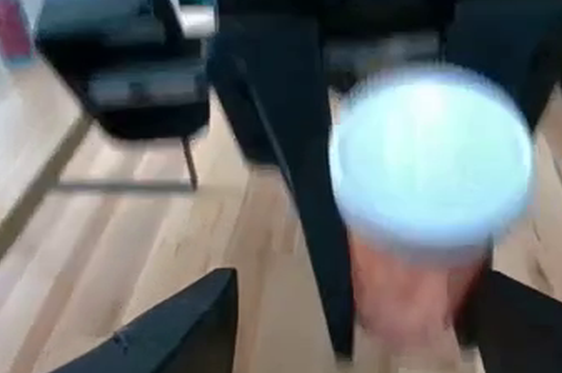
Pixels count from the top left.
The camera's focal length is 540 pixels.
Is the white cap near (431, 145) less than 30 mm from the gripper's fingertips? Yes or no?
no
